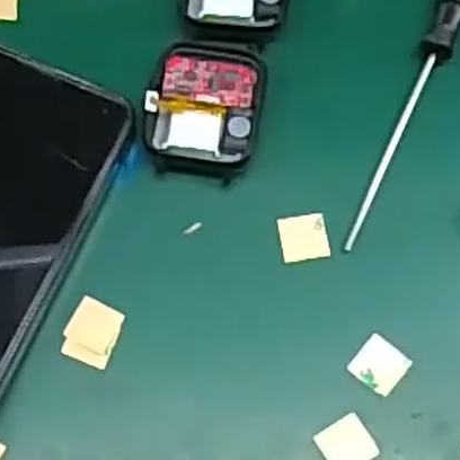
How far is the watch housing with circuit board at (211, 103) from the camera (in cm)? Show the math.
Edge pixels: (226, 43), (226, 183)
Physical span ≈ 4.7 cm
Span in pixels = 183 − 43 = 140 px
Focal length ≈ 870 px
Depth = focal length × physical span ÷ span in pixels = 870 × 4.7 ÷ 140 = 29.2 cm
